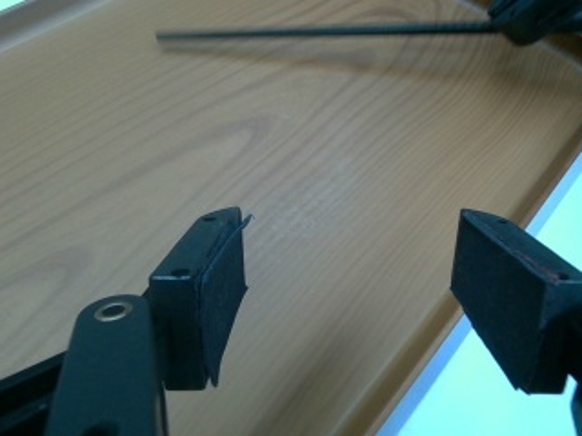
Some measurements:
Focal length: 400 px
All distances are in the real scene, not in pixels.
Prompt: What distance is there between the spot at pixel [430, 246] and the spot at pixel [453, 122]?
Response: 0.074 m.

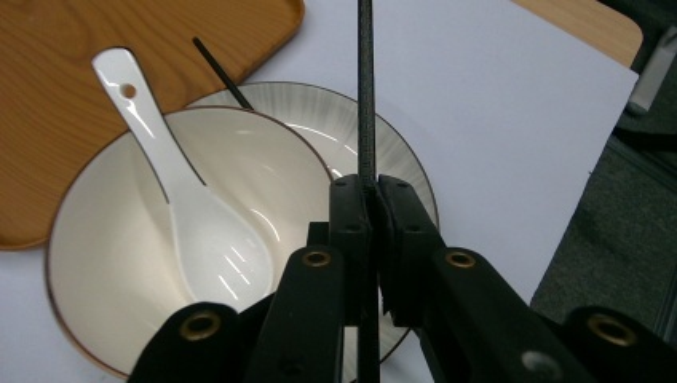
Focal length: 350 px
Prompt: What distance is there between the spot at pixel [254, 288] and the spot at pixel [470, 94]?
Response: 0.213 m.

